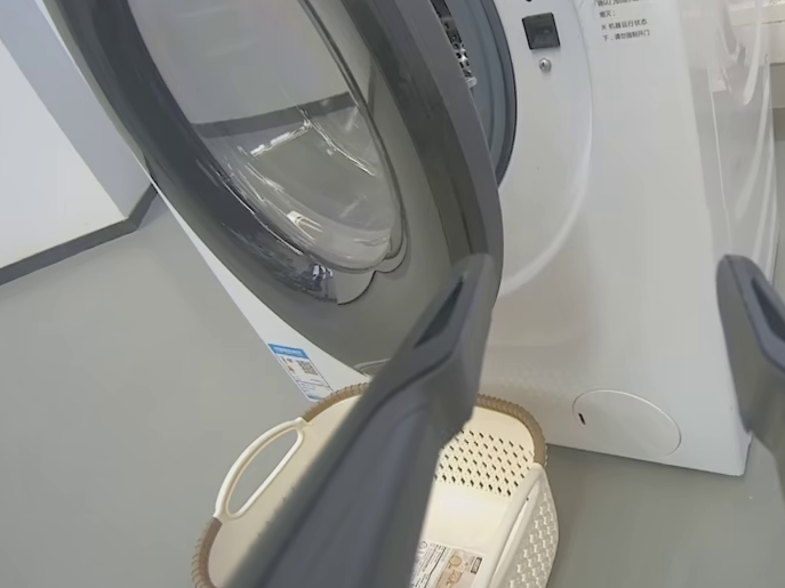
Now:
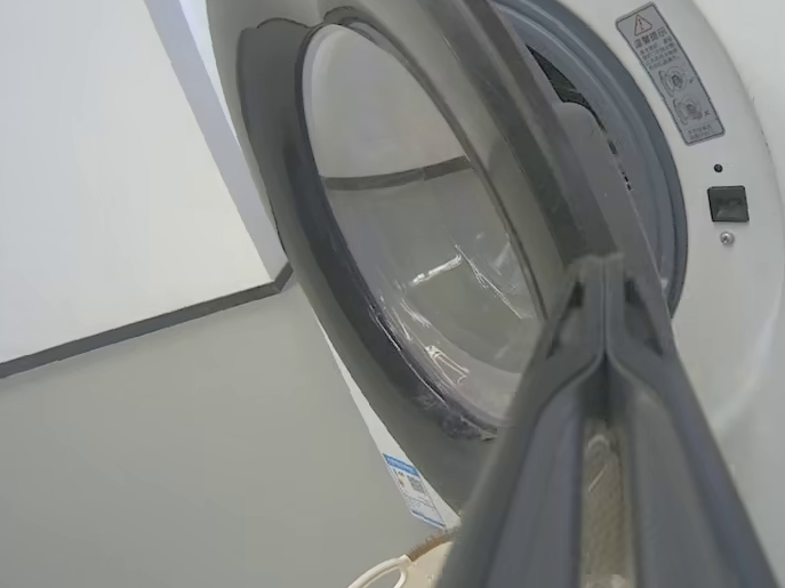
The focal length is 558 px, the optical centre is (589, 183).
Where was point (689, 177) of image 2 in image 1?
[505, 9]
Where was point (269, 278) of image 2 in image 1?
[122, 215]
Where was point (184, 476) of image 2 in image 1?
[65, 409]
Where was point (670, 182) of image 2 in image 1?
[490, 17]
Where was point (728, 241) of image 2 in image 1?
[546, 67]
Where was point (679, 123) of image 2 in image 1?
out of view
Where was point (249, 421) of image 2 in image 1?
[129, 350]
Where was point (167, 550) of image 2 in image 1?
[57, 475]
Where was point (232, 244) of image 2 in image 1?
[82, 183]
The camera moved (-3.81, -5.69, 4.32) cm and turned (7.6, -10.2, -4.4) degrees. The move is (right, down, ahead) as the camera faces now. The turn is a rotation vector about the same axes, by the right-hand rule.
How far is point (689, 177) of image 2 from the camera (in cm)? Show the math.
Match in image 1: (505, 9)
Lens distortion: small
Corrected for the turn = (505, 9) rotated by (-7.6, 10.2, 4.4) degrees = (616, 87)
Disparity in y = 87 - 177 = -90 px
Pixels from centre = 87 - 183 = -96 px
Depth = (focal length × move down - pixels from centre × move ahead) / disparity = (558 × (-5.69) - (-96) × 4.32) / (-90) = (-3175.02 - (-414.72)) / (-90) = -2760.3 / (-90) = 30.7 cm
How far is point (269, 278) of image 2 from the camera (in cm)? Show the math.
Match in image 1: (122, 215)
Lens distortion: too large to triangulate
Estimated depth ≈ 139.1 cm
